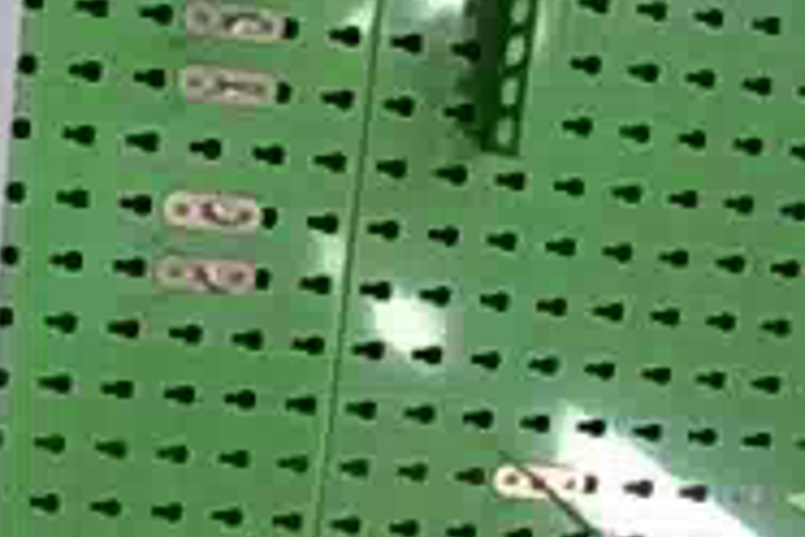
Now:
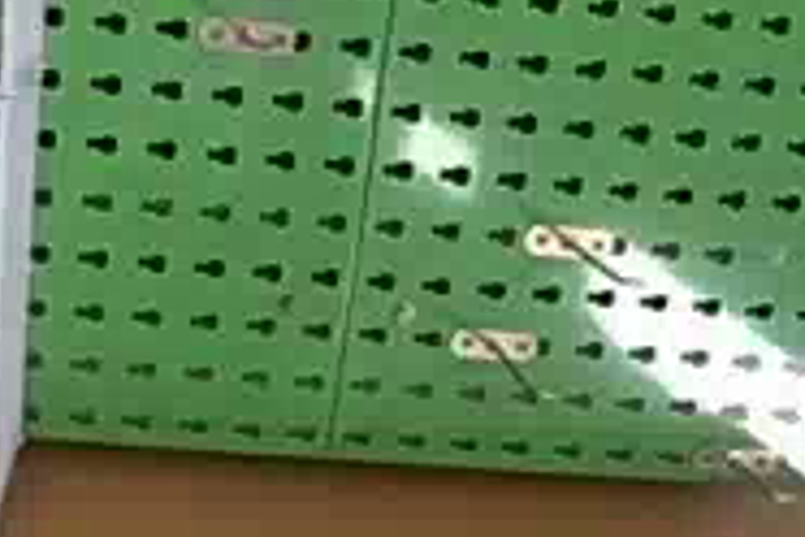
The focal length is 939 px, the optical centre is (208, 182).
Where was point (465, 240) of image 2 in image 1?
[432, 480]
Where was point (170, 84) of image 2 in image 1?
[128, 322]
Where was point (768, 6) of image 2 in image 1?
[722, 245]
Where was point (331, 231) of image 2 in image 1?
[293, 473]
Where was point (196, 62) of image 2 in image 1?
[154, 300]
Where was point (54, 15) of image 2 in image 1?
[9, 253]
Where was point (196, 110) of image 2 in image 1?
[154, 348]
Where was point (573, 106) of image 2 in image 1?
[536, 342]
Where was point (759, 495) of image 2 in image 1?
out of view
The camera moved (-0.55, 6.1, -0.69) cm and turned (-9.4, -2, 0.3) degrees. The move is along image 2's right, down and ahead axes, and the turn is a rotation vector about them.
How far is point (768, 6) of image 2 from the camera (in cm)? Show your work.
Match in image 1: (722, 245)
Lens distortion: small
Corrected for the turn = (722, 245) rotated by (9.4, 2, -0.3) degrees = (767, 87)
Shift in y = 87 - 6 = 81 px
Pixels from centre = 87 - 182 = -95 px
Depth = (focal length * move down - pixels from centre * move ahead) / shift = (939 * 6.1 - (-95) * (-0.69)) / 81 = (5727.9 - 65.55) / 81 = 5662.35 / 81 = 69.9 cm
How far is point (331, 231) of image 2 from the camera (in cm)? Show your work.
Match in image 1: (293, 473)
Lens distortion: small
Corrected for the turn = (293, 473) rotated by (9.4, 2, -0.3) degrees = (324, 311)
Shift in y = 311 - 231 = 80 px
Pixels from centre = 311 - 182 = 129 px
Depth = (focal length * move down - pixels from centre * move ahead) / shift = (939 * 6.1 - 129 * (-0.69)) / 80 = (5727.9 - (-89.01)) / 80 = 5816.91 / 80 = 72.7 cm
